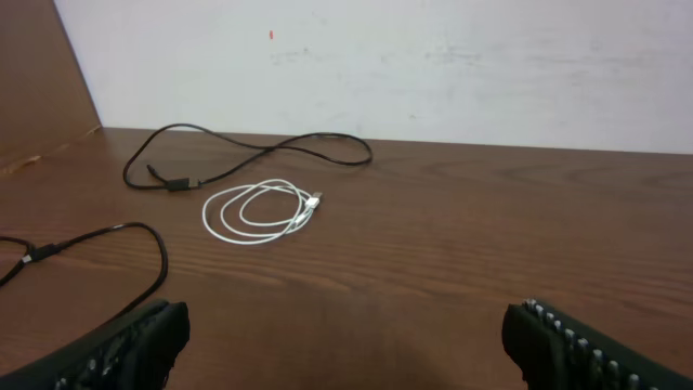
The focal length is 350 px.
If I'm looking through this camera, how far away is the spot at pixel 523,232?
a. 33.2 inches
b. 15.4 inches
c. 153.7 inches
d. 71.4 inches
b.
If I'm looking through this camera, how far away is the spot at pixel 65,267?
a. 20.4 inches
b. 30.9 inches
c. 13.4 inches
c.
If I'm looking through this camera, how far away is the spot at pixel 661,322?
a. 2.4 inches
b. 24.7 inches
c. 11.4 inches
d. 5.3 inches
c.
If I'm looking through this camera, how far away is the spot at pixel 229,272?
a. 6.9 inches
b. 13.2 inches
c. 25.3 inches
b.
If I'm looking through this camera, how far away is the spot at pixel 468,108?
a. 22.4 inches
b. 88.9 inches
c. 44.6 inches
a.
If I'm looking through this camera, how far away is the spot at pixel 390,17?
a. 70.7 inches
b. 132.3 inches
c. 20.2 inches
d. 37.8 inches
c.
